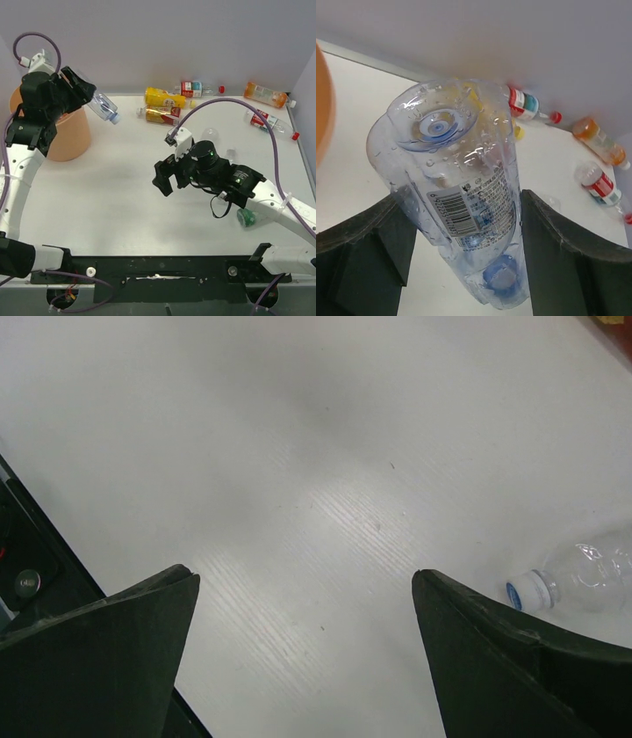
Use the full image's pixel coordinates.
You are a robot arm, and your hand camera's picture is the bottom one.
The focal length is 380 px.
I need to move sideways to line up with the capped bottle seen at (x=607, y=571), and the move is 22.4 cm to the right.
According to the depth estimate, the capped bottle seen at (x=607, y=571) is 27.9 cm from the camera.
